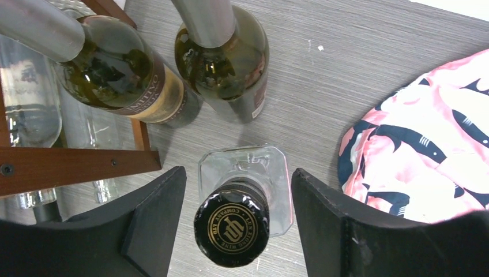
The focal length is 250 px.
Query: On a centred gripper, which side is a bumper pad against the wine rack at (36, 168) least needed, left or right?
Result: Right
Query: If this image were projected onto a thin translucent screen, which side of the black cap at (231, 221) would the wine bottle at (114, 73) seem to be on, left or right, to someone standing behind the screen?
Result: Right
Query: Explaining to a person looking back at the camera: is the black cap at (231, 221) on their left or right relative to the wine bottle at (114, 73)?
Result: Left
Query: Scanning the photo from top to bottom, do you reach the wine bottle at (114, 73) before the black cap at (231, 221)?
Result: Yes
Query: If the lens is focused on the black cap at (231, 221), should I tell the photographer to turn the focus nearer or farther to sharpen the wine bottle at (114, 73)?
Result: Farther
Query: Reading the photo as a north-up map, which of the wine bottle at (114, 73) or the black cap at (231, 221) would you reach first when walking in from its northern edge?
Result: The wine bottle
